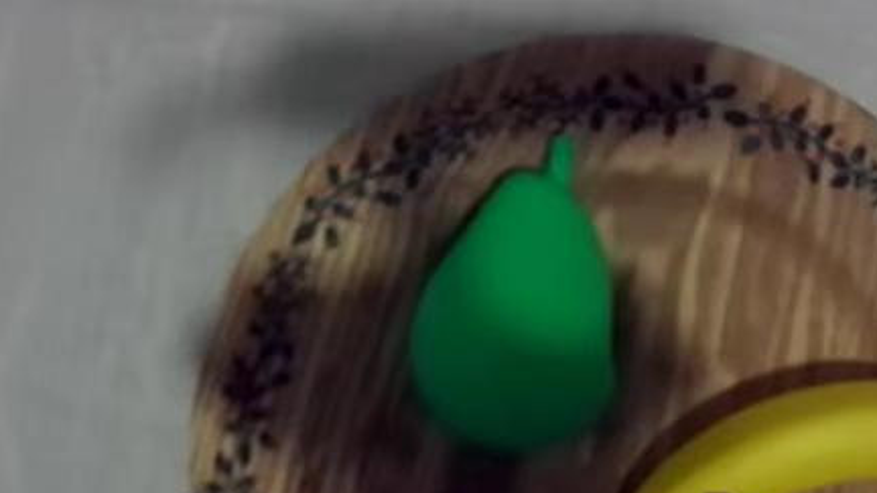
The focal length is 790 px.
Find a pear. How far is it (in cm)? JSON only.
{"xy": [512, 329], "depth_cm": 21.4}
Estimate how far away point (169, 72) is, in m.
0.265
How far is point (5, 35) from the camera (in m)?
0.267
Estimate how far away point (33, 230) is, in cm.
27.3
